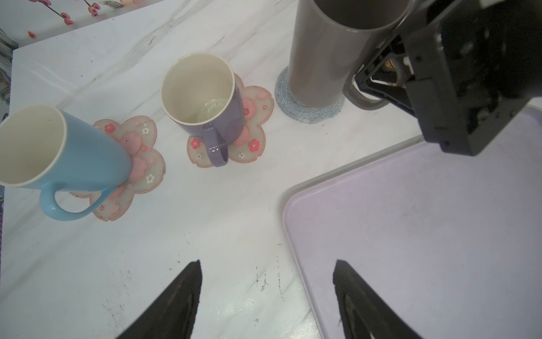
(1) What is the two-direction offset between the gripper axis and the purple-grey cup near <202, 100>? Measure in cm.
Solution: 9.9cm left, 4.0cm up
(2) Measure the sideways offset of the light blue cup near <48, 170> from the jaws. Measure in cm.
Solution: 20.9cm left
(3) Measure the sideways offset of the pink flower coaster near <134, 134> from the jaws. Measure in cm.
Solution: 21.3cm left
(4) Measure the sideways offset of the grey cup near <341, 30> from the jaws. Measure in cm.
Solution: 4.9cm right
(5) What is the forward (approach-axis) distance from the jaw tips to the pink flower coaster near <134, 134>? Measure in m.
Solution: 0.228m
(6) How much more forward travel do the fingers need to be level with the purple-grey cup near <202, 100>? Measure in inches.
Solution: 9.2in
